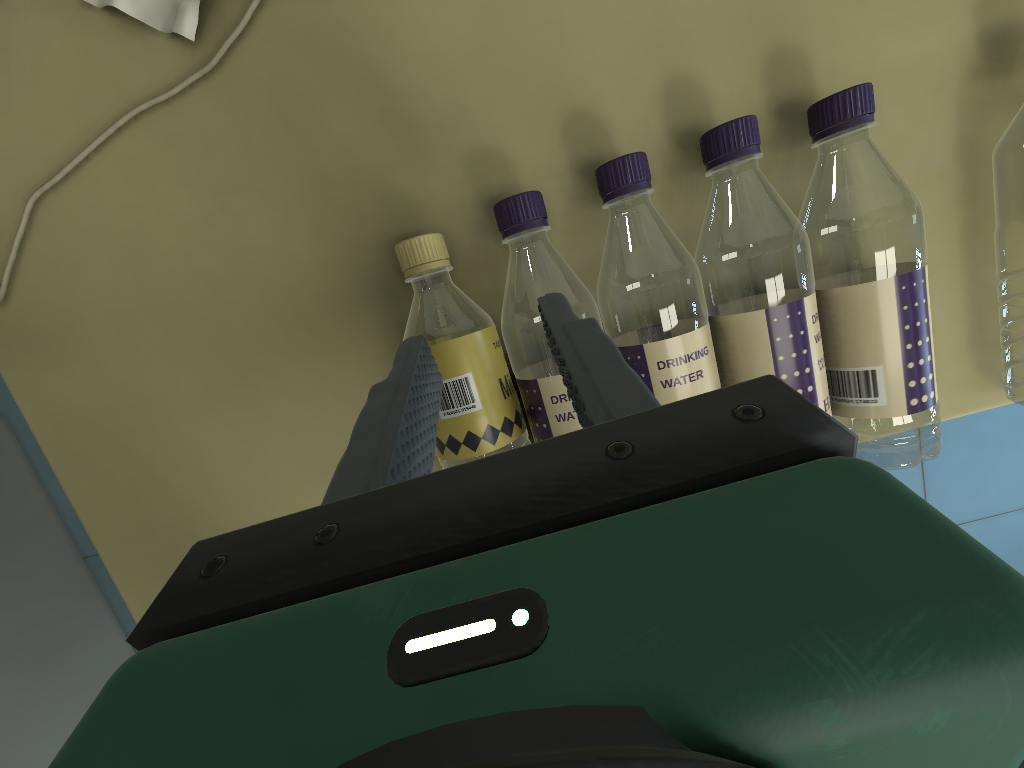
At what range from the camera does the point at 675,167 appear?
291mm

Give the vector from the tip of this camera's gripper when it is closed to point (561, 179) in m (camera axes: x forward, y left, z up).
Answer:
(0.108, -0.044, 0.120)

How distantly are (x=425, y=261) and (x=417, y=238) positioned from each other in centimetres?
1.4

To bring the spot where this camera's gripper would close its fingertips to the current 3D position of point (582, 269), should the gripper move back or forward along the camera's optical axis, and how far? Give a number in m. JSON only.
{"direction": "forward", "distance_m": 0.120}

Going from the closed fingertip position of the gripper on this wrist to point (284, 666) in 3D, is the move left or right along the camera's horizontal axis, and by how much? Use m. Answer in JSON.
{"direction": "left", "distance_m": 0.017}

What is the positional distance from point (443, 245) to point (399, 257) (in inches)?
1.10

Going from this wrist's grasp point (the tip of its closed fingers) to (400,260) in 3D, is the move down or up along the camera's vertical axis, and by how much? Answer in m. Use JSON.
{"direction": "up", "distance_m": 0.058}

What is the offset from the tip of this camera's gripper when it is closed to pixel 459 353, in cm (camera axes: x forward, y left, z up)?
(7.1, 2.1, 0.0)

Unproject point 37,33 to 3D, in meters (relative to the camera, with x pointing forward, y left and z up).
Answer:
(0.275, 0.302, 0.223)

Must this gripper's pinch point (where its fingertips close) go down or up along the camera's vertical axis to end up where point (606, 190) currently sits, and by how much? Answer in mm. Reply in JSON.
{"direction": "up", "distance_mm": 97}

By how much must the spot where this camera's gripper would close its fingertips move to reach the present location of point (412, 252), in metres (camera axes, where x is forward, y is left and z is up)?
(0.074, 0.049, 0.060)

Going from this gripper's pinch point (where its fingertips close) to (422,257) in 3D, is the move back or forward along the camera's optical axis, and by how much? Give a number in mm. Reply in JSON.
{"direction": "forward", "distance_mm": 74}

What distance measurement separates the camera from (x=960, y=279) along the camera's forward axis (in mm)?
306

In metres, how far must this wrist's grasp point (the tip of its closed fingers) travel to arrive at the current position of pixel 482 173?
0.164

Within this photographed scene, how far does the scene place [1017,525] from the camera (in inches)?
49.05

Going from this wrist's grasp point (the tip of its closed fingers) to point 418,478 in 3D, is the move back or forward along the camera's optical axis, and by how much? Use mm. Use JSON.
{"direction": "back", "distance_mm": 107}

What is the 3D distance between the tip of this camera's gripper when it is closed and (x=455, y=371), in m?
0.077

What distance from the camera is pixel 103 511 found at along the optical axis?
1.128 feet

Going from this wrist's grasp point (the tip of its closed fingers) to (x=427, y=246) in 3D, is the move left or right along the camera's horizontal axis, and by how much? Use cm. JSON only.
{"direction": "left", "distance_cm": 4.0}
